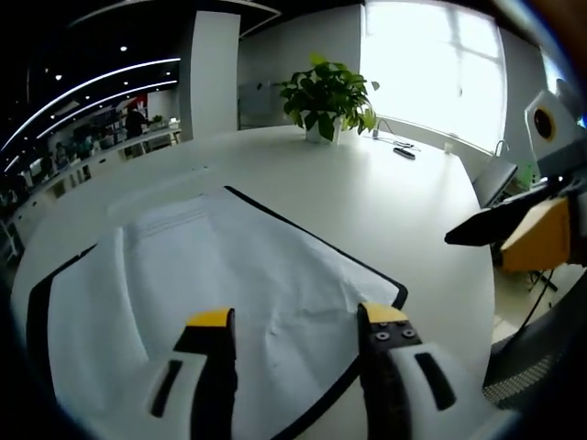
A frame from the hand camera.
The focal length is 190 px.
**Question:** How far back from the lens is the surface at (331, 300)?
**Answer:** about 134 mm

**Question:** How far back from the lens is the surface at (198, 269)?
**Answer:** about 157 mm

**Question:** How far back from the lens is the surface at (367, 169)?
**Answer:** about 452 mm

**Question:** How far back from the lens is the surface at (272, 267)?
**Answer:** about 165 mm

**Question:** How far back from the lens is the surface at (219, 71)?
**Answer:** about 1968 mm

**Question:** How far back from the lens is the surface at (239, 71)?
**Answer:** about 2892 mm

